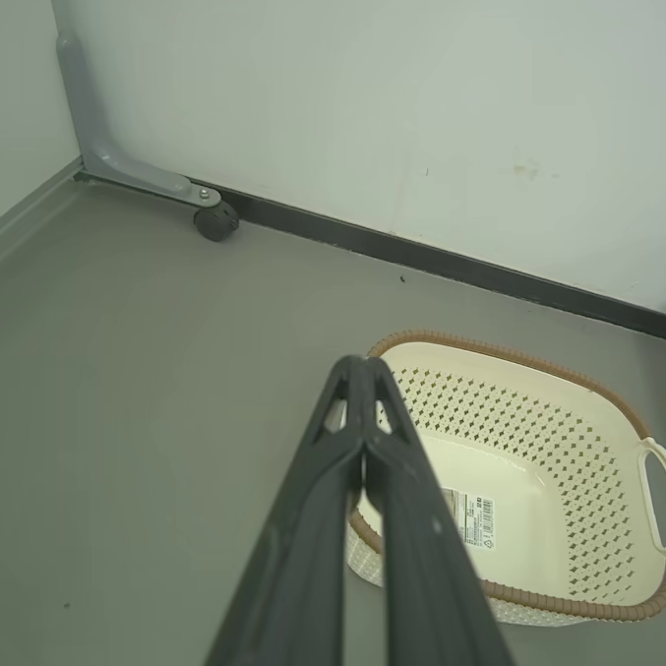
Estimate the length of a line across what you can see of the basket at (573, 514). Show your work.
True span ≈ 26.2 cm
Edge pixels: (493, 346), (624, 620)
Apparent span = √((624 − 493)² + (620 − 346)²) = 304 px
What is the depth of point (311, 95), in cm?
62.7
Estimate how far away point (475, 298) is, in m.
0.775
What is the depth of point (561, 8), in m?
0.510
